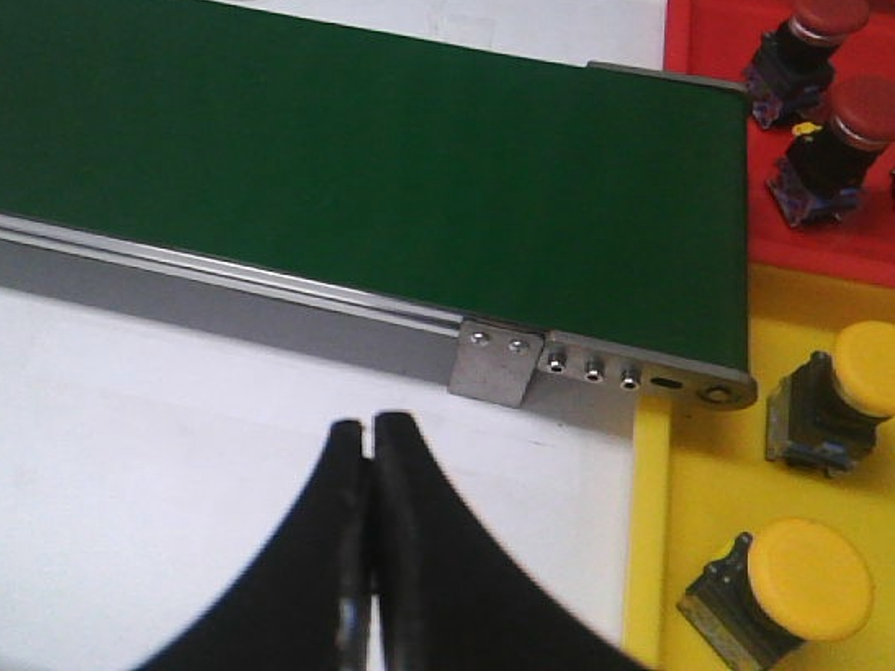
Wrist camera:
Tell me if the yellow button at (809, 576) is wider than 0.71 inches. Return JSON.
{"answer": true}

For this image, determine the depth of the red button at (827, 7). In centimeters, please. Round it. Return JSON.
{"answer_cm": 40}

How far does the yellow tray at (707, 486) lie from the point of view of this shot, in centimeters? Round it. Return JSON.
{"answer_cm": 35}

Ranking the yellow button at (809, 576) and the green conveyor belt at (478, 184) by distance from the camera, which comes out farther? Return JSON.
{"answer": "green conveyor belt"}

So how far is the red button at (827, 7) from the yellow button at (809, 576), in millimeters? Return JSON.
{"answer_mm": 283}

